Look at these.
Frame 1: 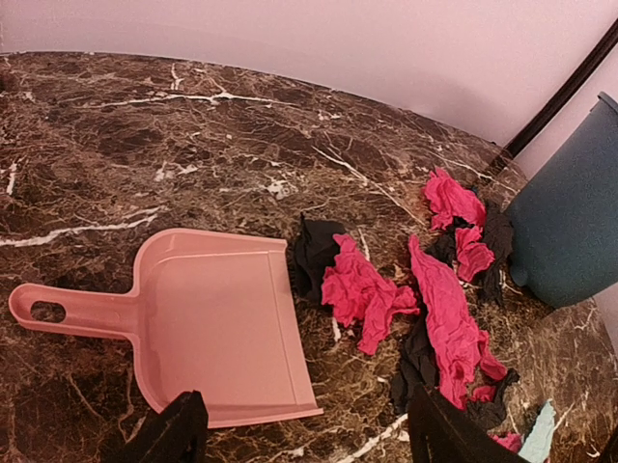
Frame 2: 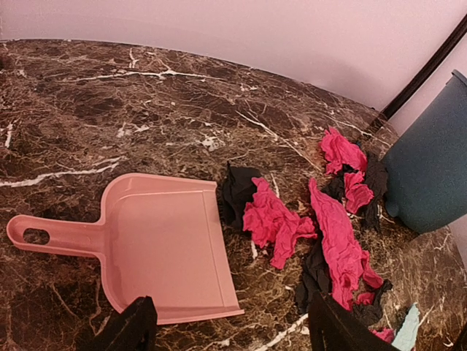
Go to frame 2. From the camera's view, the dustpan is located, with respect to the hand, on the left.
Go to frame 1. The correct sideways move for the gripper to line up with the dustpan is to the left.
